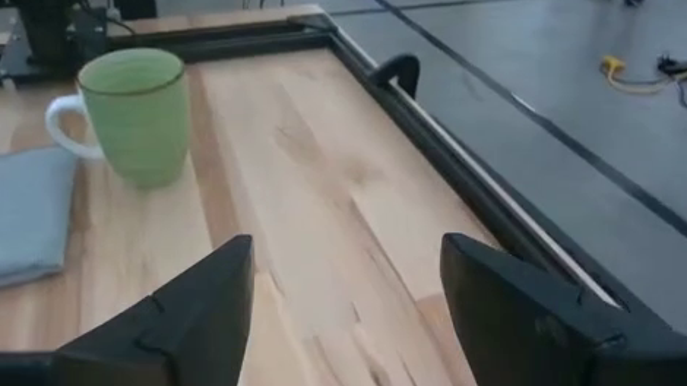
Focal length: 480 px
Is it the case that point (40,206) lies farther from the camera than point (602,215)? no
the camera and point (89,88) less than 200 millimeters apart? no
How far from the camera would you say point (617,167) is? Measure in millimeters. Estimated at 2077 millimeters.
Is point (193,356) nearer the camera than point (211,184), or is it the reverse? Point (193,356), by the look of it.
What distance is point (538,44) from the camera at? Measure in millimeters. 3020 millimeters, roughly.
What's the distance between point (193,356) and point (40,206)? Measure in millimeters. It comes to 375 millimeters.
